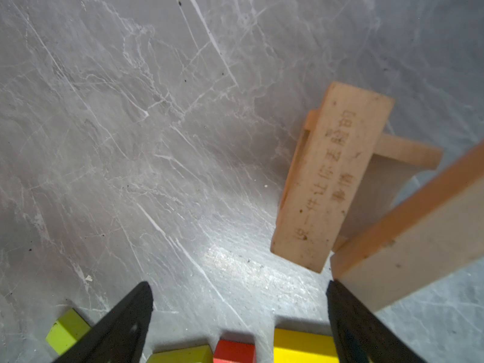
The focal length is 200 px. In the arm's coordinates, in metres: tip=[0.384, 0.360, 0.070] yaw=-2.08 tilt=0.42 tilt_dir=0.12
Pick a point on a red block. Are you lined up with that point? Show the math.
Red block: pixel (232, 352)
Going straight down, the gripper lands at: (255, 241)
Gap right in the image ≈ -0.015 m
Gap up in the image ≈ -0.080 m
Image right, in the arm's axes = (cos(yaw), sin(yaw)) = (cos(-2.08), sin(-2.08)) = (-0.487, -0.873)
Image up, in the arm's axes = (-sin(yaw), cos(yaw)) = (0.873, -0.487)
Move = gap right · image right + gap up · image up = -0.015 · (-0.487, -0.873) + (-0.080) · (0.873, -0.487) = (-0.063, 0.052) m
Goal = tip + move = (0.384, 0.360) + (-0.063, 0.052) = (0.321, 0.412) m
Length of the move = √((-0.063)² + 0.052²) = 0.082 m
Lined up (within 0.02 m)? 0.082 ≥ 0.02, so no
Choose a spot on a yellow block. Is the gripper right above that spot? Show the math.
Yellow block: pixel (297, 347)
Going straight down, the gripper lands at: (255, 241)
Gap right in the image ≈ 0.031 m
Gap up in the image ≈ -0.062 m
Image right, in the arm's axes = (cos(yaw), sin(yaw)) = (cos(-2.08), sin(-2.08)) = (-0.487, -0.873)
Image up, in the arm's axes = (-sin(yaw), cos(yaw)) = (0.873, -0.487)
Move = gap right · image right + gap up · image up = 0.031 · (-0.487, -0.873) + (-0.062) · (0.873, -0.487) = (-0.069, 0.003) m
Goal = tip + move = (0.384, 0.360) + (-0.069, 0.003) = (0.315, 0.363) m
Length of the move = √((-0.069)² + 0.003²) = 0.069 m
Lined up (within 0.02 m)? 0.069 ≥ 0.02, so no
